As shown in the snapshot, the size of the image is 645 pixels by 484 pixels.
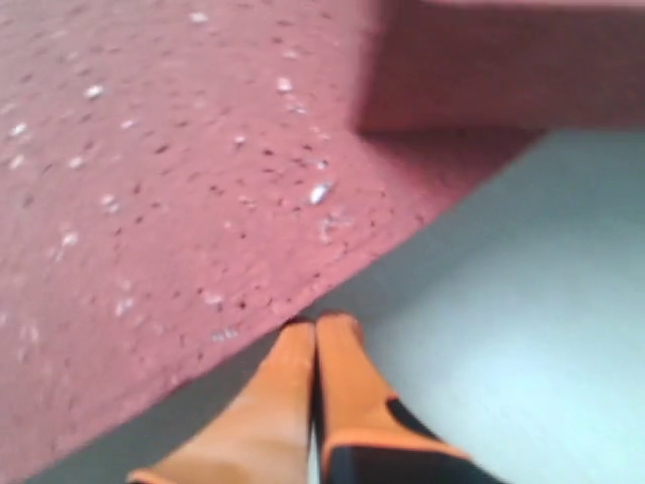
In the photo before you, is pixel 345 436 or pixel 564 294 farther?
pixel 564 294

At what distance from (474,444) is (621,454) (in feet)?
0.157

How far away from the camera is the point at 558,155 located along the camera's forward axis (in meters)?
0.170

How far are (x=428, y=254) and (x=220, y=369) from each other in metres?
0.075

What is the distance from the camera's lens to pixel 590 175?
0.170 metres

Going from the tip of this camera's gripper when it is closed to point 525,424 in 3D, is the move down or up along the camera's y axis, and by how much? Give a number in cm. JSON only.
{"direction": "down", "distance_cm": 3.2}

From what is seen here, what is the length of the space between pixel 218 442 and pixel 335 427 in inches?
0.66

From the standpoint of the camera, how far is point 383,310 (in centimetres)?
15.8

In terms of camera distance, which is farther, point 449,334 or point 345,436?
point 449,334

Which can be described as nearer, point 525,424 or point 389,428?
point 389,428

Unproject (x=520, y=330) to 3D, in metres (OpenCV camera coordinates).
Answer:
(0.064, 0.035, 0.161)

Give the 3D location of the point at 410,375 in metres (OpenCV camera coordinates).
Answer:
(0.028, 0.048, 0.156)

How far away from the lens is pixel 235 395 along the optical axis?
15.0cm

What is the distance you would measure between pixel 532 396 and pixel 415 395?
1.47 inches

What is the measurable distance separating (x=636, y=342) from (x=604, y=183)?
0.053 m

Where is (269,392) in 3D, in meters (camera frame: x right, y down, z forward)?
(-0.008, 0.028, 0.082)

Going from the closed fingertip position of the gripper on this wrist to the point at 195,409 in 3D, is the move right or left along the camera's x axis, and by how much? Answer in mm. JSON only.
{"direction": "left", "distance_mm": 37}

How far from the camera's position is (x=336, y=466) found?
0.205 feet

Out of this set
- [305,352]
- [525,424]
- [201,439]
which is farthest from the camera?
[525,424]

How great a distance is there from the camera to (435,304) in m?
0.160

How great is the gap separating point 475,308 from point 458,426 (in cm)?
3.7

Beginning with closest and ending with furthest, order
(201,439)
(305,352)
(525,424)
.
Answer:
(201,439) < (305,352) < (525,424)

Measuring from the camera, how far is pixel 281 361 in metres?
0.092

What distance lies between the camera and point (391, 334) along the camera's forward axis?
0.515ft

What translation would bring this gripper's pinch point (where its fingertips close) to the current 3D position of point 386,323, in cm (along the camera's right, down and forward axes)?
(2.1, 0.0, 3.7)

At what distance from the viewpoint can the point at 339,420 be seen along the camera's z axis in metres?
0.074

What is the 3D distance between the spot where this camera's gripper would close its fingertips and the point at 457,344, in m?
0.059
